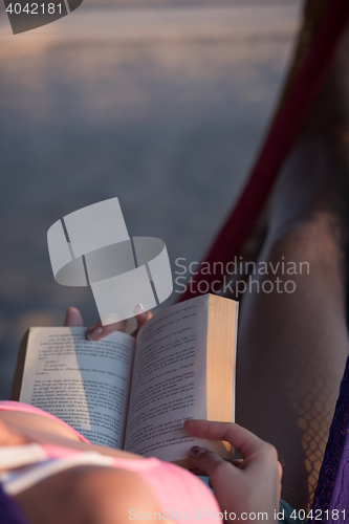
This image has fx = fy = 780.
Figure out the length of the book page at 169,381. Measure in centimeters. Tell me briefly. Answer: Along its longest axis, the book page at 169,381 measures 16.4 cm.
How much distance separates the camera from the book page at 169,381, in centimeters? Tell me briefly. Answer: The depth of the book page at 169,381 is 82.3 cm.
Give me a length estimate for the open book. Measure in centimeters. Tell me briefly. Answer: Lengthwise, the open book comes in at around 24.2 cm.
